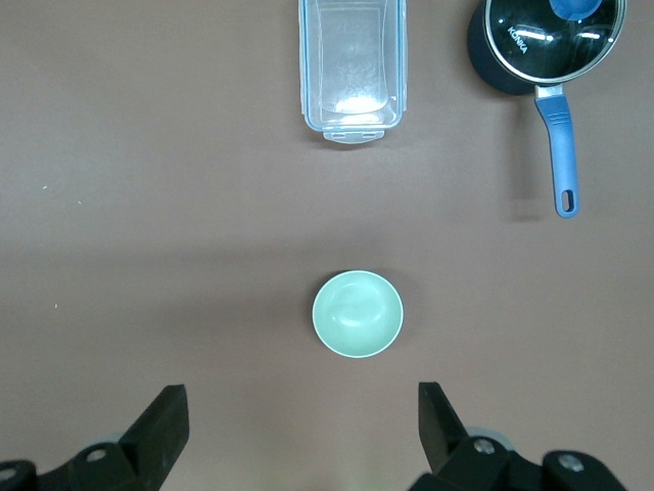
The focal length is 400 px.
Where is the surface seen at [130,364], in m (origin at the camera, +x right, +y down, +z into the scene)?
(-0.336, 0.198, 0.663)

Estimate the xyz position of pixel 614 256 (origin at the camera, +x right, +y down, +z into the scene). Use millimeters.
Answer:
(452, 14, 621)

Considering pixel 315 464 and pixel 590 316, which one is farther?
pixel 315 464

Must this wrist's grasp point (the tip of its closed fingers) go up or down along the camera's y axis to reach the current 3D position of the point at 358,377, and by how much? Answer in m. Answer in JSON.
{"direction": "down", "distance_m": 0.159}

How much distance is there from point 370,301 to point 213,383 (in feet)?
0.98

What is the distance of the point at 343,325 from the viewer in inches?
24.92

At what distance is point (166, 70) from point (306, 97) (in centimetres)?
22.9

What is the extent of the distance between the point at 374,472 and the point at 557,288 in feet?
1.43

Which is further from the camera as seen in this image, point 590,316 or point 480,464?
point 590,316

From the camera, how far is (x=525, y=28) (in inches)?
20.06

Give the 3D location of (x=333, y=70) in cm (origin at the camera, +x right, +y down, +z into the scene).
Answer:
(0.6, -25.0, 55.7)

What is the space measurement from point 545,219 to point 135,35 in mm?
689

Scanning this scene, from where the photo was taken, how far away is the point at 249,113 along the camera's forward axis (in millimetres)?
603

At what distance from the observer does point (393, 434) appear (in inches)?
26.45

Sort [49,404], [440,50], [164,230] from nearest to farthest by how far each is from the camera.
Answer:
[440,50] < [164,230] < [49,404]

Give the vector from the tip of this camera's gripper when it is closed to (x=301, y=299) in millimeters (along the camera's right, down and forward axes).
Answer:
(-34, 25, 479)

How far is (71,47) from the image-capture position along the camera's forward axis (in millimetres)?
595

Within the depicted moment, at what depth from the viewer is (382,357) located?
25.78 inches

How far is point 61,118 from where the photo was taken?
60.9cm

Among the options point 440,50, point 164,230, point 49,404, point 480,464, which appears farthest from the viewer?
point 49,404

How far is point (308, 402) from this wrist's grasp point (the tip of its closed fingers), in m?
0.54

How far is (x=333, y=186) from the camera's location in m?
0.62

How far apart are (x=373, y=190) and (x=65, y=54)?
51.3 cm

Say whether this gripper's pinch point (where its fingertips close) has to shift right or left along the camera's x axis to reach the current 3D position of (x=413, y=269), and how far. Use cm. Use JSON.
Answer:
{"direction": "right", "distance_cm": 14.5}

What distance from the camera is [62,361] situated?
665 mm

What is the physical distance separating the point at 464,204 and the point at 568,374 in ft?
1.11

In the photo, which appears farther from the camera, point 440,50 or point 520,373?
point 520,373
